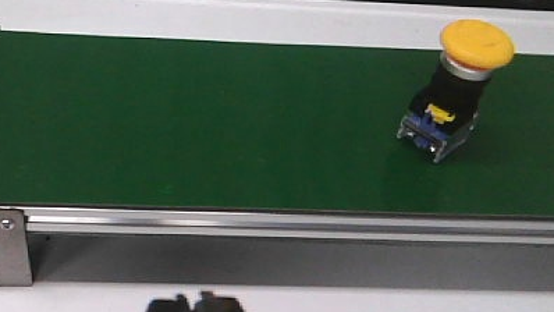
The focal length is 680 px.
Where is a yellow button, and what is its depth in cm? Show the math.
Pixel: (476, 43)
Edge pixels: (441, 32), (512, 56)
Span in the image = √((512 − 441)² + (56 − 32)²) = 75 px
Physical span ≈ 3.8 cm
Depth = focal length × physical span ÷ span in the image = 680 × 3.8 ÷ 75 = 34.5 cm
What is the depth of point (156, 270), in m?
0.418
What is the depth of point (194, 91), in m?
0.426
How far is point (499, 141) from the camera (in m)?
0.417
